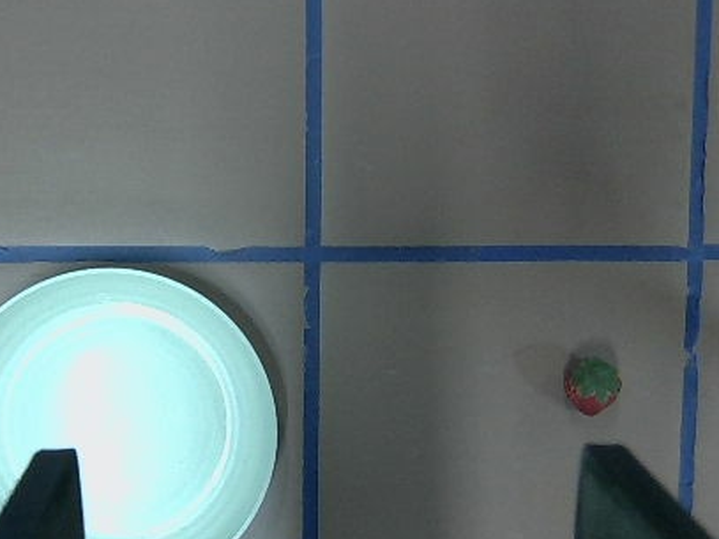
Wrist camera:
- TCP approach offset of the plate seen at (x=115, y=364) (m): 0.330
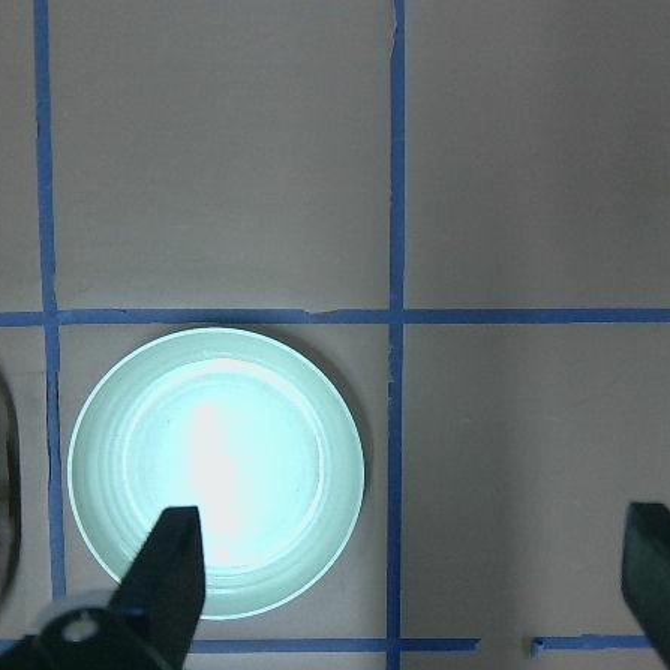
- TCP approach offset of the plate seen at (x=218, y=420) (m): 0.313
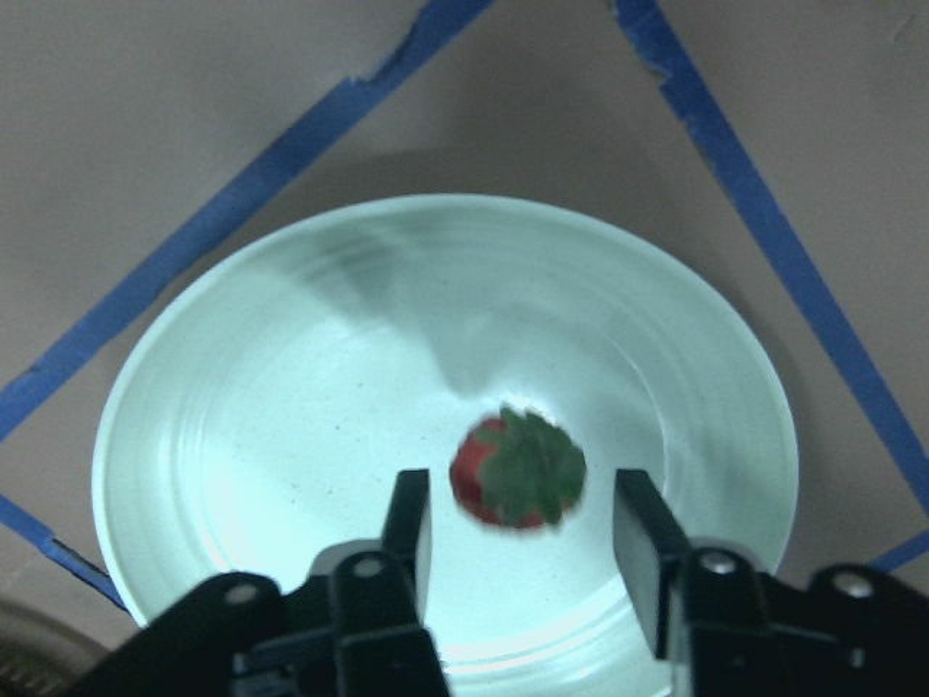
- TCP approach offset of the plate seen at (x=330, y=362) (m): 0.035
